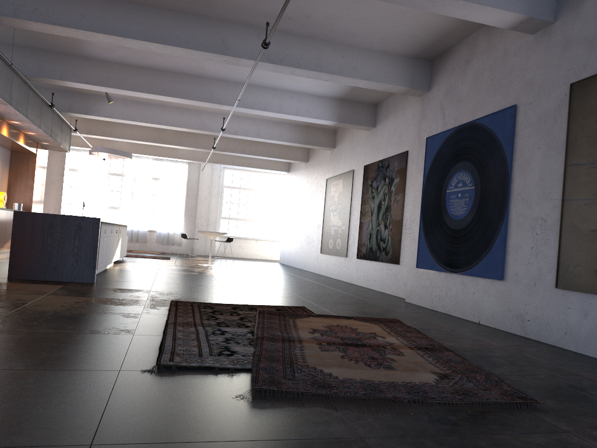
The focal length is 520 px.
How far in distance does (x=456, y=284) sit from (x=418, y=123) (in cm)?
337

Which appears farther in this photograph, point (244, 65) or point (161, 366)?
point (244, 65)

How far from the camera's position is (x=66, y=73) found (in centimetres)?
958

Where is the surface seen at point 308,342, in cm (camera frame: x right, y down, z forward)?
(-9, 87, 417)

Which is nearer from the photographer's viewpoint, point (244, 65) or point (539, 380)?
point (539, 380)

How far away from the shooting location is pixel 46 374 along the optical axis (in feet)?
9.32

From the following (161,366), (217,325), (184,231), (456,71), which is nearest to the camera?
(161,366)

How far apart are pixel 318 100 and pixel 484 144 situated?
500cm

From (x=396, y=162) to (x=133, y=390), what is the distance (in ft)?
26.3

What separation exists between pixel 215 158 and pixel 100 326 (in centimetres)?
1509

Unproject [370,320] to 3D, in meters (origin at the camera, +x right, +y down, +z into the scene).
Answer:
(0.57, 0.96, 5.84)

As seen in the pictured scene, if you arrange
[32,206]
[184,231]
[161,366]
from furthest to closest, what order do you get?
[184,231]
[32,206]
[161,366]

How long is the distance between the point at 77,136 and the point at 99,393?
17114 mm

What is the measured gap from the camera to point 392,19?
7.04m

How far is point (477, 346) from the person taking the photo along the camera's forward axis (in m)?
4.86

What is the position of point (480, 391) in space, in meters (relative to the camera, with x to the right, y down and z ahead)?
(0.96, 0.94, 3.10)

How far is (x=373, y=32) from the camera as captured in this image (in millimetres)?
7524

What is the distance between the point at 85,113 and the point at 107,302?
27.0 feet

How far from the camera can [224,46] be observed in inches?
296

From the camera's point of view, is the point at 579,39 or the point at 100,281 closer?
the point at 579,39

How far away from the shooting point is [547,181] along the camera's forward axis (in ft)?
18.3

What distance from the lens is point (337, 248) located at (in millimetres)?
13074

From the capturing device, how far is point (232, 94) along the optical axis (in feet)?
34.2
